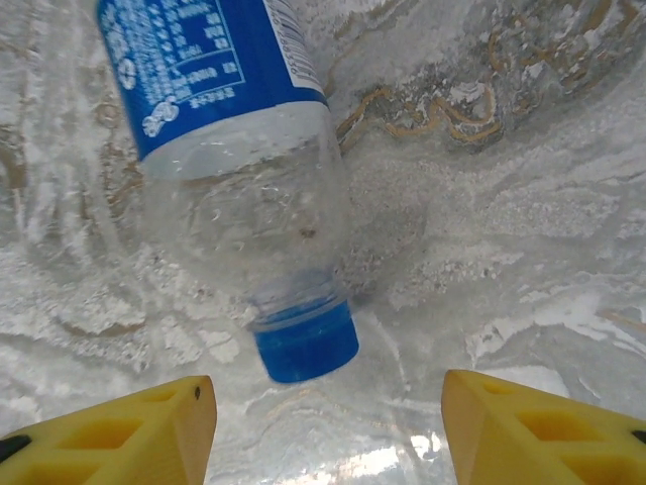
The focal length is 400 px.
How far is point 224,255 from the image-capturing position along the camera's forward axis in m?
0.104

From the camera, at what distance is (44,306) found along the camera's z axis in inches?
6.36

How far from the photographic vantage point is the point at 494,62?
0.442 feet

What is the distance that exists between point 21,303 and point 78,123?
79mm

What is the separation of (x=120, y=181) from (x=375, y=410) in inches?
5.19

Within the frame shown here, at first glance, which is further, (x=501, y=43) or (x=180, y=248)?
(x=501, y=43)

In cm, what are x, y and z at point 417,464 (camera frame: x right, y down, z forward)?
(3.3, 7.9, 14.0)

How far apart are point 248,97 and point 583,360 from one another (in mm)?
134

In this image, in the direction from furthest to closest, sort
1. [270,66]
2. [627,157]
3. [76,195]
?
1. [76,195]
2. [627,157]
3. [270,66]

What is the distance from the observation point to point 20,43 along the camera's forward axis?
0.162 meters

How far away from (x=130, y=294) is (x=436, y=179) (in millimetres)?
125

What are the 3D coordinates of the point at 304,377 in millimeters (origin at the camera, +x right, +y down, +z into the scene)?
(-6, 38, 110)

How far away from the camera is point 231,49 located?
3.67 inches

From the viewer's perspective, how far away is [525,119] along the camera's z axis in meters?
0.133

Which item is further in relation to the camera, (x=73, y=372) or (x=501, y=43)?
(x=73, y=372)

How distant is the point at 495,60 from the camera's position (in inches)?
5.30

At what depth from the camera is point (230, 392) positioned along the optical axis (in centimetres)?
15.0
